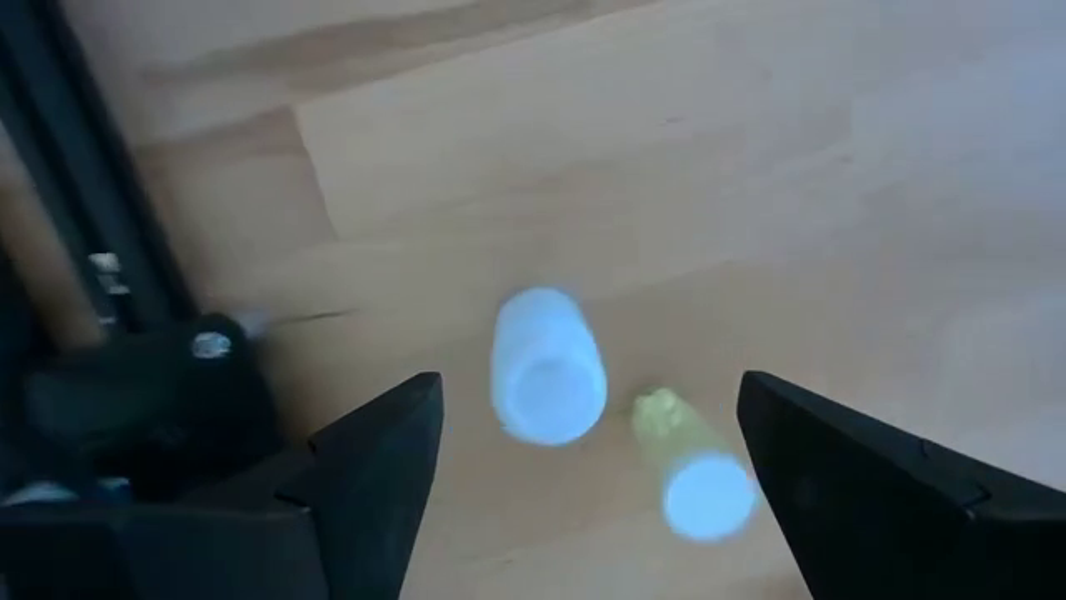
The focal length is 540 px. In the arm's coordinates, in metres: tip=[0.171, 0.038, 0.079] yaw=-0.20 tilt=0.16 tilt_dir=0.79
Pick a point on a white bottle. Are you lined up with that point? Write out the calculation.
White bottle: pixel (550, 375)
Where the gripper would land: (562, 342)
Gap right in the picture ≈ -0.004 m
Gap up in the picture ≈ -0.008 m
Picture right, in the arm's axes = (cos(yaw), sin(yaw)) = (cos(-0.20), sin(-0.20)) = (0.980, -0.199)
Picture up, in the arm's axes = (-sin(yaw), cos(yaw)) = (0.199, 0.980)
Move = gap right × picture right + gap up × picture up = -0.004 × (0.980, -0.199) + (-0.008) × (0.199, 0.980) = (-0.006, -0.007) m
Goal = tip + move = (0.171, 0.038) + (-0.006, -0.007) = (0.165, 0.031) m
Length of the move = √((-0.006)² + (-0.007)²) = 0.009 m
Lined up (within 0.02 m)? 0.009 < 0.02, so yes
